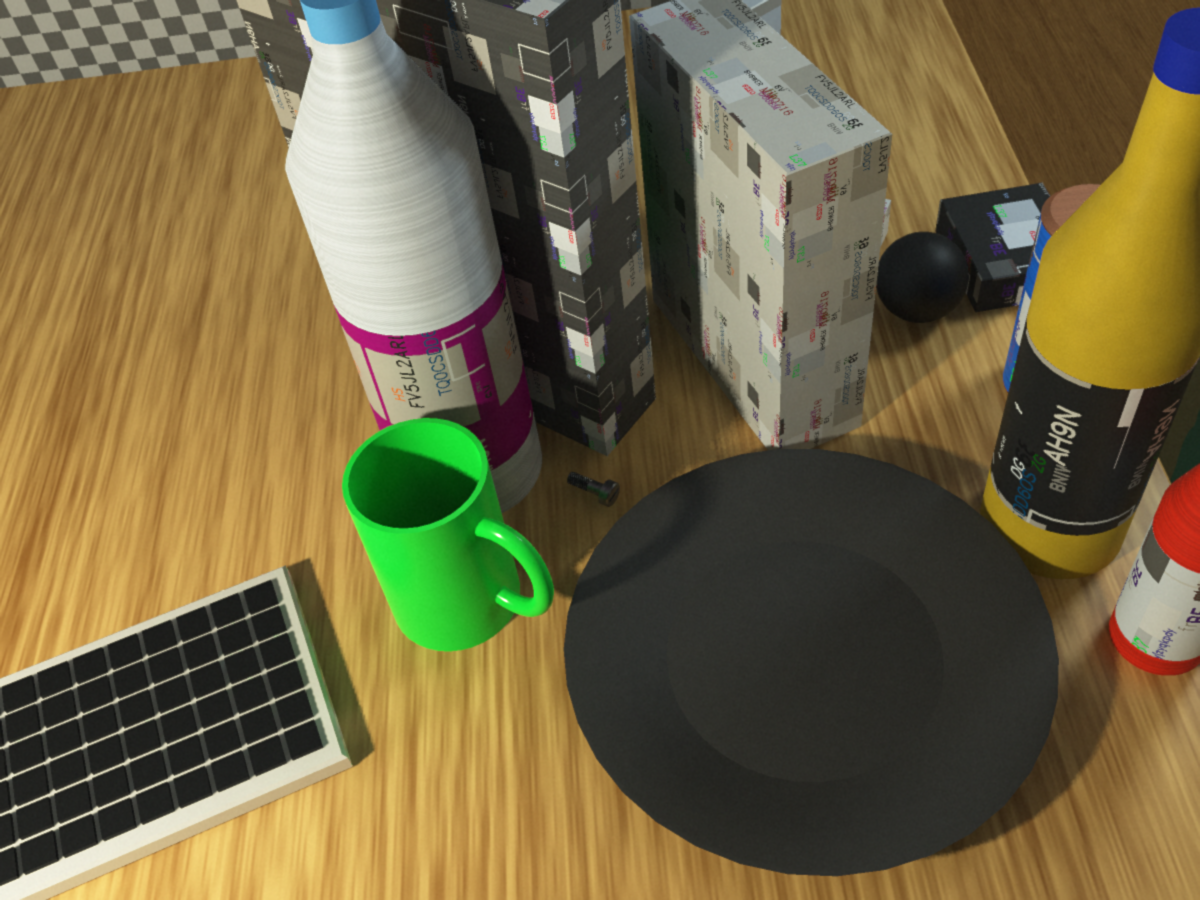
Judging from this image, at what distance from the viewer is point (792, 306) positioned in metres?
0.617

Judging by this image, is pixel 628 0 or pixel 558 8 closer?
pixel 558 8

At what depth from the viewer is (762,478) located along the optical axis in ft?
2.246

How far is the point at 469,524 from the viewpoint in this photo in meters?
0.582

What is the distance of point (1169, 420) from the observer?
55.9cm

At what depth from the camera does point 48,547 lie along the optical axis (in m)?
0.724

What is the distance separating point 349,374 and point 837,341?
0.324m

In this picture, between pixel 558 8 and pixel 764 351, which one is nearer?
pixel 558 8

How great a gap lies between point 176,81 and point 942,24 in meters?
0.646

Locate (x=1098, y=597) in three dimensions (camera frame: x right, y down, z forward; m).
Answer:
(0.262, 0.077, 0.635)

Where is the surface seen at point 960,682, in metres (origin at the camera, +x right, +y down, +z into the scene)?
(0.180, 0.116, 0.604)

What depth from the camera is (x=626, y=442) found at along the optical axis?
0.733 meters

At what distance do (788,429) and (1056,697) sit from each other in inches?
8.06

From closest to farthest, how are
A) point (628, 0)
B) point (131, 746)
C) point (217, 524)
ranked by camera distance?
point (131, 746) < point (217, 524) < point (628, 0)

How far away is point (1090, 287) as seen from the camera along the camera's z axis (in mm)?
505

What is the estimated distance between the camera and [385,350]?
59.8cm

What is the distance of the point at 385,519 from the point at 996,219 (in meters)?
0.440
